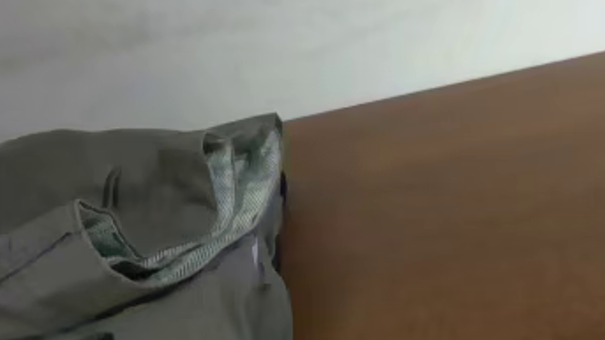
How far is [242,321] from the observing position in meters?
0.299

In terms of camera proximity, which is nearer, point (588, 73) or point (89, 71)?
point (588, 73)

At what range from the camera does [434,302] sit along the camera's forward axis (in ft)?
1.133

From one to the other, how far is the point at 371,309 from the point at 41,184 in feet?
0.831

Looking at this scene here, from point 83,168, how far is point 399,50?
32.9 cm

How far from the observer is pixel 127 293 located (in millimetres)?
298

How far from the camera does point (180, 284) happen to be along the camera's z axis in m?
0.314

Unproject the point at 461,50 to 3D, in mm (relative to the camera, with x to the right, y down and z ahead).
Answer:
(172, -131, 603)

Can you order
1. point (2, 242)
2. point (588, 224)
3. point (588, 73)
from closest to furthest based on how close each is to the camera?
point (2, 242) < point (588, 224) < point (588, 73)

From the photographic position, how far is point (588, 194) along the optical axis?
0.393 metres

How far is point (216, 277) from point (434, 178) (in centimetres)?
21.7

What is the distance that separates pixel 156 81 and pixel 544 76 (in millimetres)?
407

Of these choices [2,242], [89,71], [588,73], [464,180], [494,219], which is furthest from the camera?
[89,71]

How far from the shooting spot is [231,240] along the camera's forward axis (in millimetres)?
346

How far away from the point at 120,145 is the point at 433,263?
0.244 meters

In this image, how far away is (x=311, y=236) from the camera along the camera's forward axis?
440 millimetres

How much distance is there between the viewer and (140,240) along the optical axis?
14.86 inches

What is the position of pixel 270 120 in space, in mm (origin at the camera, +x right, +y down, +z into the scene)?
(-24, -41, 487)

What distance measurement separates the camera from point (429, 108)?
0.581 metres

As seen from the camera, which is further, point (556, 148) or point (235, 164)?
point (556, 148)

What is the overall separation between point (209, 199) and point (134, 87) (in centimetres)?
27.7

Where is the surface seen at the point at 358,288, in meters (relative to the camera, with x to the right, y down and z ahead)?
(0.038, 0.077, 0.376)
